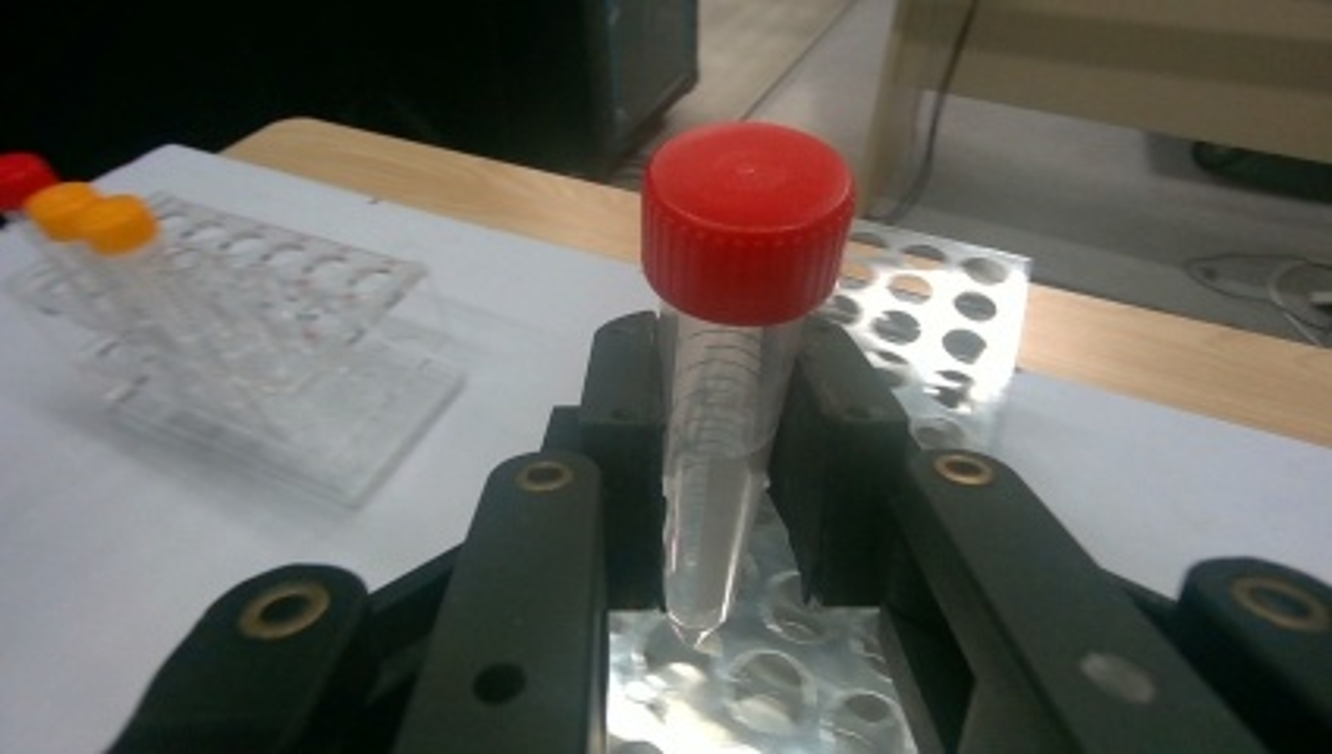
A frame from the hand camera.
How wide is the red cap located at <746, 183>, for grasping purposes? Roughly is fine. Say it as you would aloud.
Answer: Two centimetres.
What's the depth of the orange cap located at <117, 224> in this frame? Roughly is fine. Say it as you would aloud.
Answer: Twenty-two centimetres.
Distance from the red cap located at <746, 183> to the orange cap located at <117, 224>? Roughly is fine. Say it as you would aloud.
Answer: Twenty-five centimetres.
